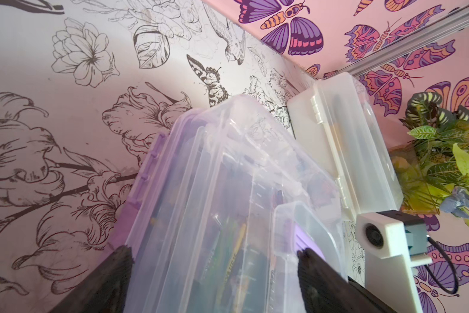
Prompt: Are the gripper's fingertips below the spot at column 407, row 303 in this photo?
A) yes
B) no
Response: B) no

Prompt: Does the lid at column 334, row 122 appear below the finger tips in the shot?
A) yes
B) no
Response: B) no

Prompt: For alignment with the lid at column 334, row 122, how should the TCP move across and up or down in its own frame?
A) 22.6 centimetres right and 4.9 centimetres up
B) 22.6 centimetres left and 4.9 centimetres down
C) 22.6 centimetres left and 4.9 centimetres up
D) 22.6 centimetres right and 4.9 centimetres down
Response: D) 22.6 centimetres right and 4.9 centimetres down

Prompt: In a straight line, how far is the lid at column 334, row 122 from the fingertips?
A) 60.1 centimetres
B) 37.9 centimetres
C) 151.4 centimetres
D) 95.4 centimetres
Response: B) 37.9 centimetres

